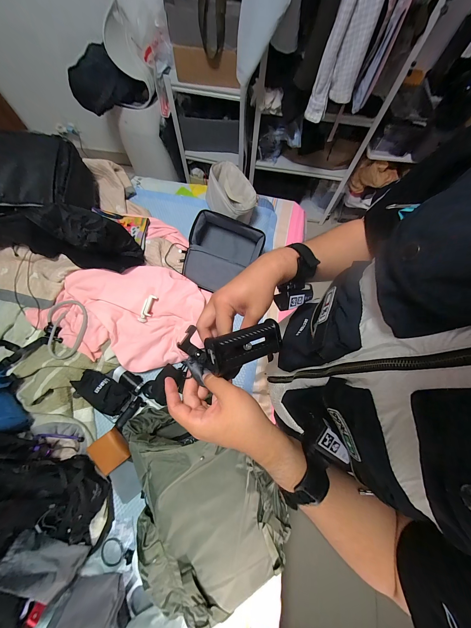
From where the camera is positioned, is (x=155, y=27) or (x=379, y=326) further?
(x=155, y=27)

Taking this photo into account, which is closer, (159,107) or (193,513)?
(193,513)

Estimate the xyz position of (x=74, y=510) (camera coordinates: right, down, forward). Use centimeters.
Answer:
(-44.1, 54.1, 63.8)

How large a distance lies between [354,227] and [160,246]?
72.6cm

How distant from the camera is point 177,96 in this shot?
1235 millimetres

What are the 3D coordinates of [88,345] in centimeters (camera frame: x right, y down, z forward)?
(-52.3, 11.3, 82.8)

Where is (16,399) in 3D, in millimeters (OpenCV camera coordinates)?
(-706, 274, 748)

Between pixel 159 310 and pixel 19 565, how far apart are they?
2.417 ft

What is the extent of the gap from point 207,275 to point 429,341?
2.411ft

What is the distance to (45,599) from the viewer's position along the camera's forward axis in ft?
1.889

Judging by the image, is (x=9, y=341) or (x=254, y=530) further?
(x=9, y=341)

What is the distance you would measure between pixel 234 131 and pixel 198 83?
0.295 metres

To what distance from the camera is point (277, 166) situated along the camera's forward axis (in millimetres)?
1414

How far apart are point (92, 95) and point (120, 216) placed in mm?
849

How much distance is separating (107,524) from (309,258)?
92.9cm

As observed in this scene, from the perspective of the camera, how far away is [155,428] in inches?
25.88

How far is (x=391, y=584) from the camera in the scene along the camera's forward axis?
272mm

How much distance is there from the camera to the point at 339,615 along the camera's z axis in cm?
120.7

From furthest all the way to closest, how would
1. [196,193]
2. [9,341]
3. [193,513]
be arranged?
[196,193], [9,341], [193,513]

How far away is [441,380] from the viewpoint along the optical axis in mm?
183

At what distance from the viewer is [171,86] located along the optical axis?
118.0 centimetres

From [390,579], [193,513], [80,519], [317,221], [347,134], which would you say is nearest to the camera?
[390,579]

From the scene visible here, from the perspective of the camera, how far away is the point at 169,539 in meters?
0.540
